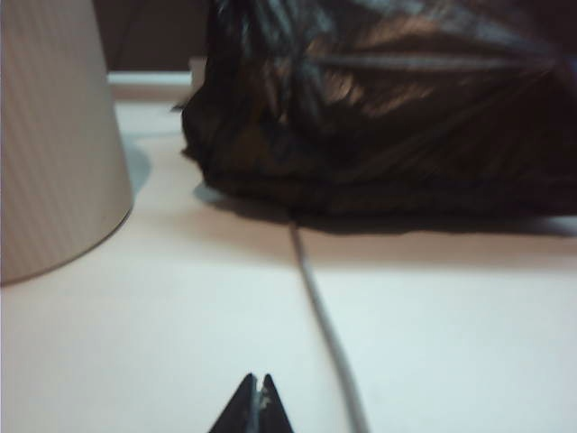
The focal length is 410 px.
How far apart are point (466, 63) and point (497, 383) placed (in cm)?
20.8

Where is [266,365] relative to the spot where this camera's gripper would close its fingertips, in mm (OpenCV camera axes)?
(-8, 54, 153)

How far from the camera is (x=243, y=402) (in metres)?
0.088

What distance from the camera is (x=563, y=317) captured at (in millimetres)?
264

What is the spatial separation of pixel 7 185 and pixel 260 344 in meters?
0.207

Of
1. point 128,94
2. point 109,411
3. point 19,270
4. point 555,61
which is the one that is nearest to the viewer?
point 109,411

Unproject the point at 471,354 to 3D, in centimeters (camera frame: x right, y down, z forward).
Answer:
(10.6, 8.3, 24.5)

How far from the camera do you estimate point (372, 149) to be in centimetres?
30.6

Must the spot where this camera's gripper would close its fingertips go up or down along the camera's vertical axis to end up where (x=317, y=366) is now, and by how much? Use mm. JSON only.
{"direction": "down", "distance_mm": 53}

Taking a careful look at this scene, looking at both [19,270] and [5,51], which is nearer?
[5,51]

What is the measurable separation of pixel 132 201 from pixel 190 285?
0.472 feet

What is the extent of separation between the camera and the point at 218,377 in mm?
244

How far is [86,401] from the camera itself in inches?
9.29

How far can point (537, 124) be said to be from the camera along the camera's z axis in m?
0.286

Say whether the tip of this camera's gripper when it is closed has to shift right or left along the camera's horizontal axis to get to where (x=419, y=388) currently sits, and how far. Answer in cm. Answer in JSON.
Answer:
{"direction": "right", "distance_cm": 7.9}

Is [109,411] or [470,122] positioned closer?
[109,411]

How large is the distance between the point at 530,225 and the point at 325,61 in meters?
0.219

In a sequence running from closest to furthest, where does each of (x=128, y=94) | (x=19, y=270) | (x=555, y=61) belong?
(x=555, y=61) < (x=19, y=270) < (x=128, y=94)

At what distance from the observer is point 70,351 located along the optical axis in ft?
0.874

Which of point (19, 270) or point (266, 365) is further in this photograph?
point (19, 270)

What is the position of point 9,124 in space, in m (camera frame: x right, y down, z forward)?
(-0.187, -0.060, 0.270)

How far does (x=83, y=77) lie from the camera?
30.8 centimetres

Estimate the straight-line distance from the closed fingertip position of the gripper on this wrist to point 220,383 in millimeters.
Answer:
161

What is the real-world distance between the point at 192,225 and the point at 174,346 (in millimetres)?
137

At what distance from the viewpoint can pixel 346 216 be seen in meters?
0.367

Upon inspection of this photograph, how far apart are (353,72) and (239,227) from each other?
0.165m

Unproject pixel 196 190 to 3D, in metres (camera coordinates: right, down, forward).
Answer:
(-0.103, -0.026, 0.434)
